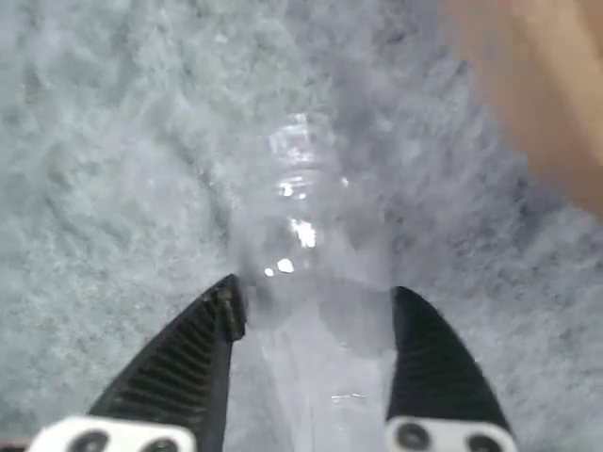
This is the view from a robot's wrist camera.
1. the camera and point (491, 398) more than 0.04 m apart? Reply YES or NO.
YES
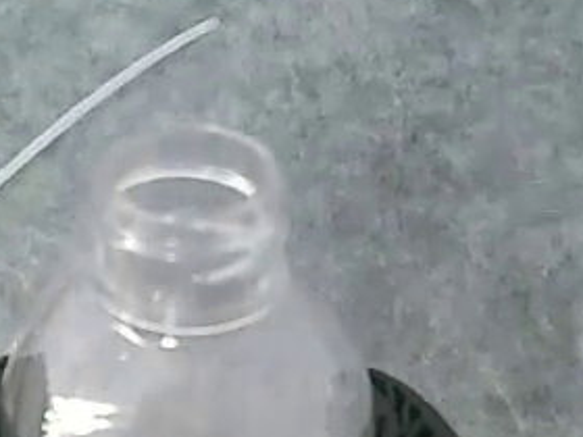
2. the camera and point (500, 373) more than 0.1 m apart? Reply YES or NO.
YES
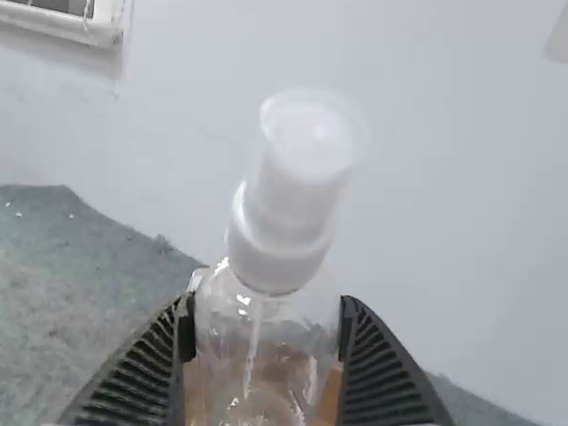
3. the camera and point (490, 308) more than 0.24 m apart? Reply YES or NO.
YES
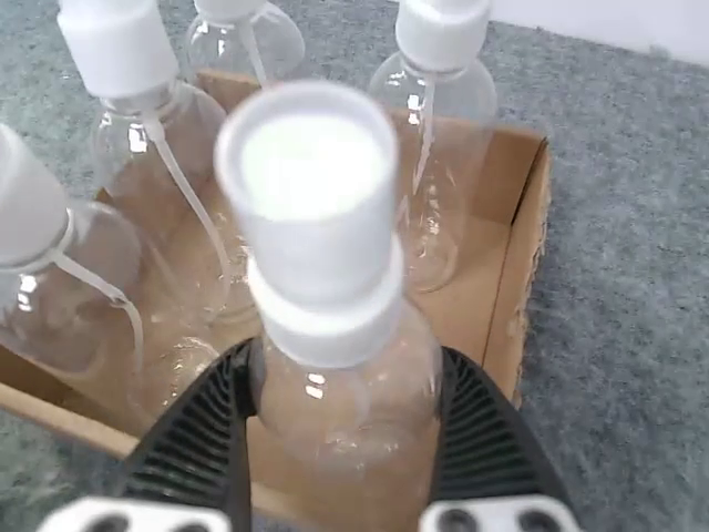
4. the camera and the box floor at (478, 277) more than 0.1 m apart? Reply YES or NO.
YES
